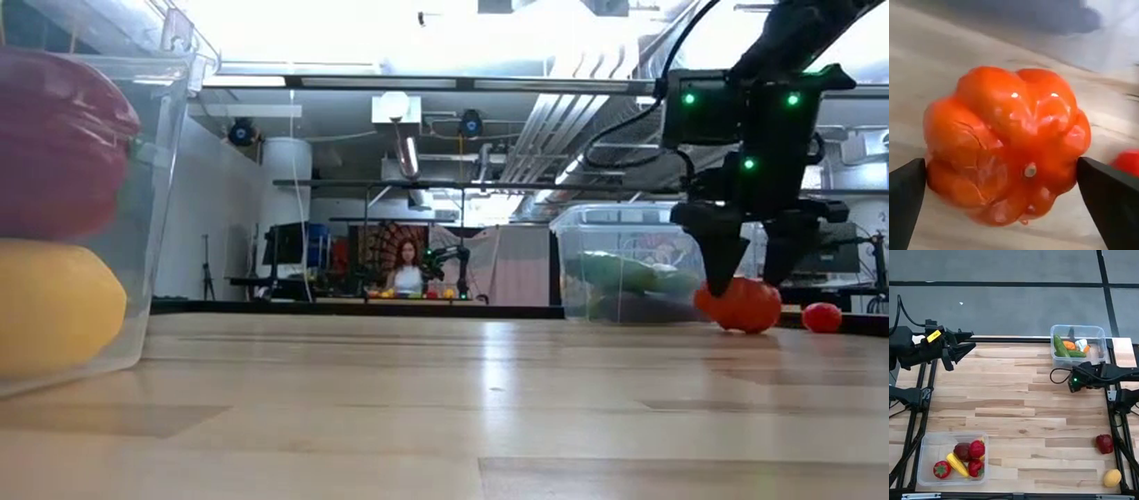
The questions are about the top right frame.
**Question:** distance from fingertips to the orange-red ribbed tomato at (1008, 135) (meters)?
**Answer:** The gap is 0.025 meters.

